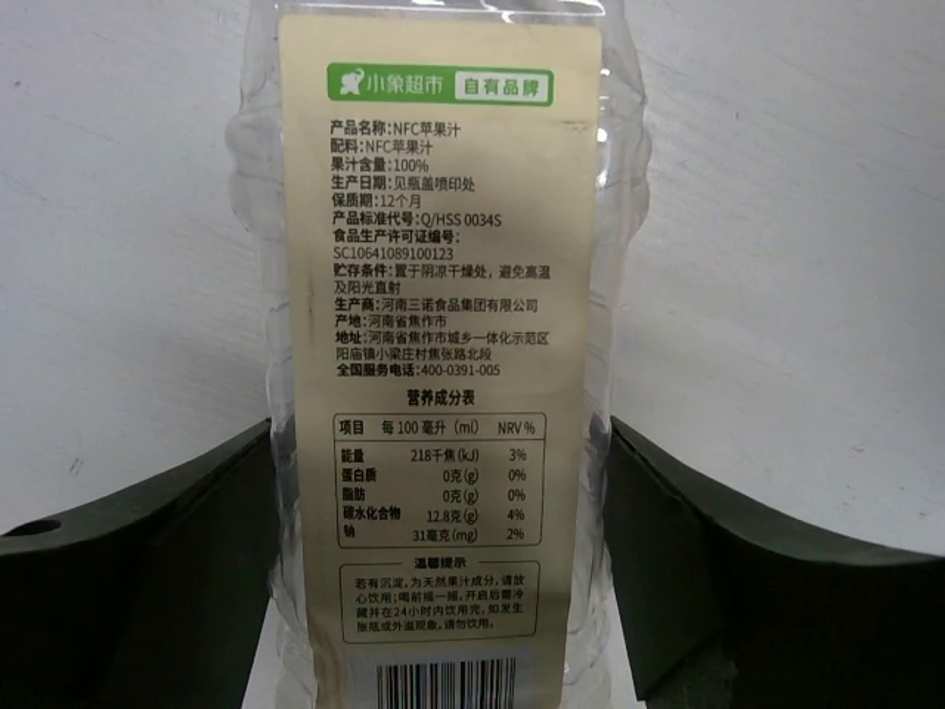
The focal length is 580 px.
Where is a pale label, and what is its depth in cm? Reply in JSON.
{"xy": [440, 139], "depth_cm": 9.3}
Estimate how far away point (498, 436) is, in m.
0.106
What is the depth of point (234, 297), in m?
0.176
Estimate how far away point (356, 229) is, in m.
0.095
